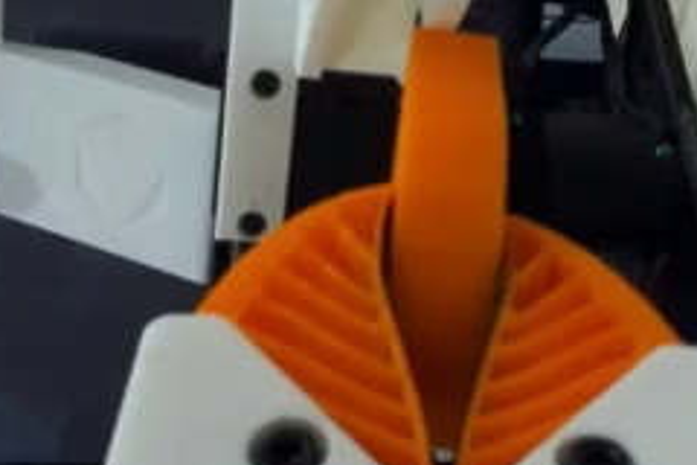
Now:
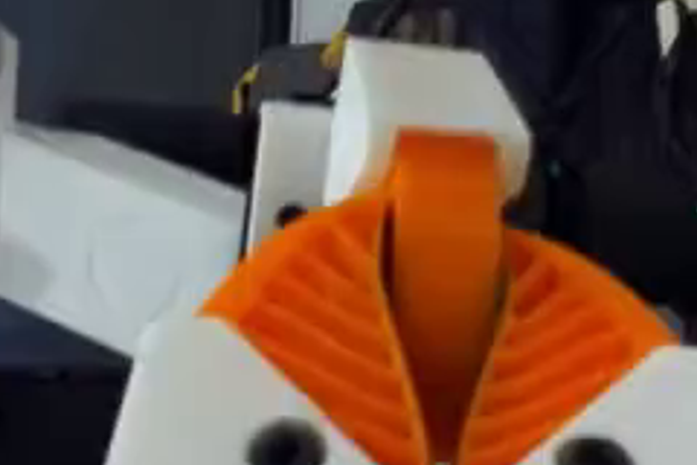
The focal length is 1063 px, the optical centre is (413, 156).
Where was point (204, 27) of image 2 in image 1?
hidden
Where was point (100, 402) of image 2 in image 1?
out of view
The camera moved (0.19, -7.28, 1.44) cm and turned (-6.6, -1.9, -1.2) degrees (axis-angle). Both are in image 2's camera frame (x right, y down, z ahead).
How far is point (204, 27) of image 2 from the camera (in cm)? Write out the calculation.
In image 1: hidden, so can't triangulate
Depth by eye: about 247.2 cm
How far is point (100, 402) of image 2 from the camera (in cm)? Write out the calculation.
In image 1: out of view, so can't triangulate
Depth by eye: about 188.0 cm
